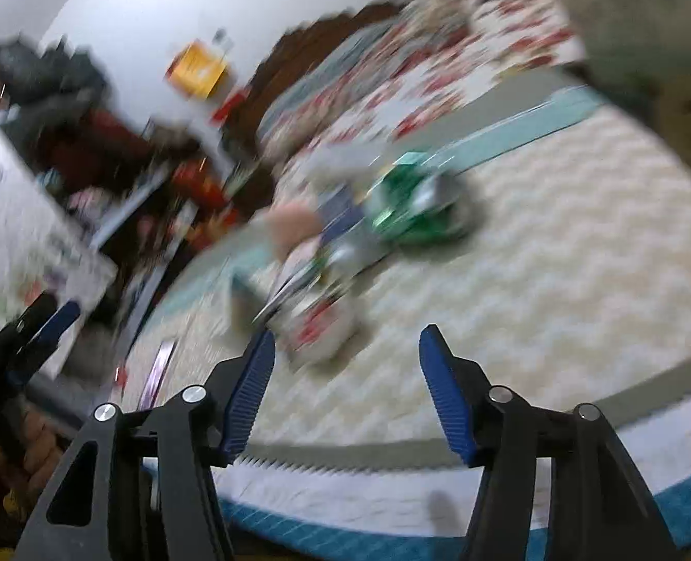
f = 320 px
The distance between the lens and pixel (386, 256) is 31.2 centimeters.
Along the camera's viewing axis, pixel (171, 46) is 169.4 centimeters out.
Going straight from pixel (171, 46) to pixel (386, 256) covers 264.6 centimeters.
